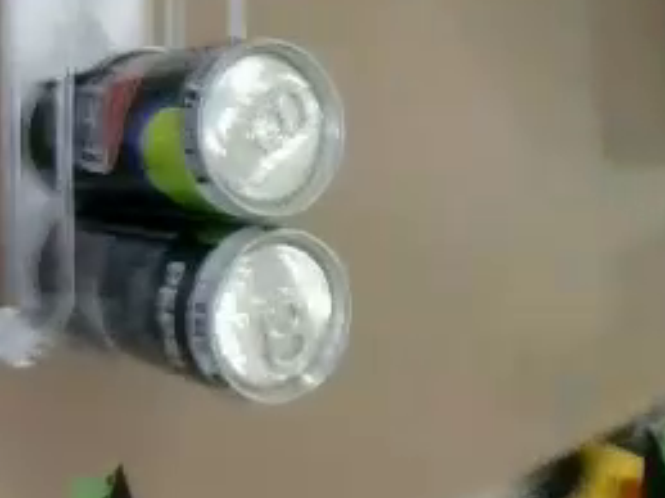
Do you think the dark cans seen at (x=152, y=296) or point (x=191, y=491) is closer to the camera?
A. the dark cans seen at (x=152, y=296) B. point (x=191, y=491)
A
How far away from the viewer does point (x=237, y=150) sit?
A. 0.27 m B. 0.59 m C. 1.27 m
A
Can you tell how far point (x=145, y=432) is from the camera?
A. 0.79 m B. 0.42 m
B
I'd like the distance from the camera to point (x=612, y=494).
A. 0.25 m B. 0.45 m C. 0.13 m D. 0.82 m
D
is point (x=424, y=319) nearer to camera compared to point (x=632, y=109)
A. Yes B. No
A
